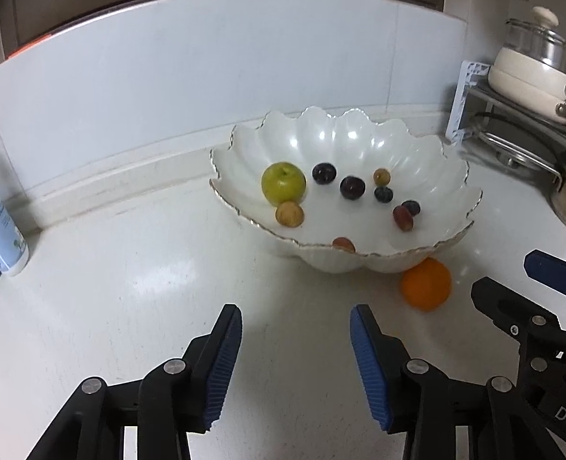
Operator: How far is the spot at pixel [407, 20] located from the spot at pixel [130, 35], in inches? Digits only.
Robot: 15.8
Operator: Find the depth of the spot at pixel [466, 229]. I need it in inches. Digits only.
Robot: 7.9
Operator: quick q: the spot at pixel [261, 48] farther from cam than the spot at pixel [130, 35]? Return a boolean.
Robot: true
